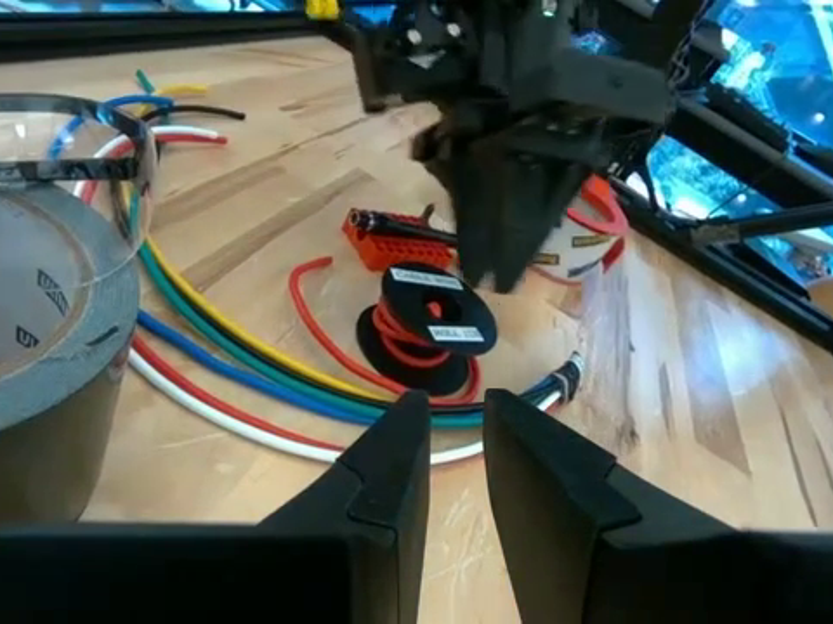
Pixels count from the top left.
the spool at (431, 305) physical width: 2.0in
